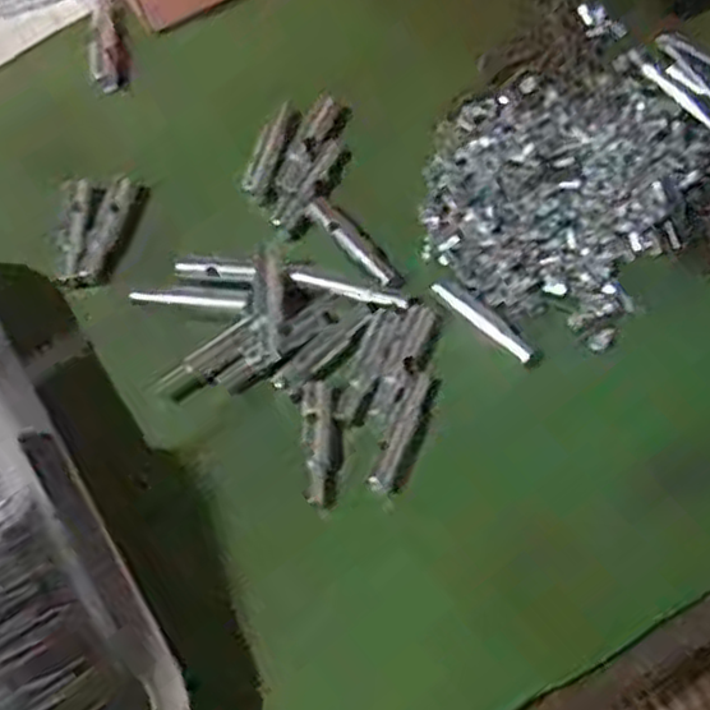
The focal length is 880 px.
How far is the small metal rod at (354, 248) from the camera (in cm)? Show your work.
Edge pixels: (312, 200), (400, 286)
True span ≈ 5.3 cm
Span in pixels = √((400 - 312)² + (286 - 200)²) = 123 px
Distance = focal length × true span / span in pixels = 880 × 5.3 / 123 = 37.9 cm
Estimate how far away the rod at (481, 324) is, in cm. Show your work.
Edge pixels: (434, 281), (535, 362)
True span ≈ 5.4 cm
Span in pixels = √((535 - 434)² + (362 - 281)²) = 129 px
Distance = focal length × true span / span in pixels = 880 × 5.4 / 129 = 36.8 cm
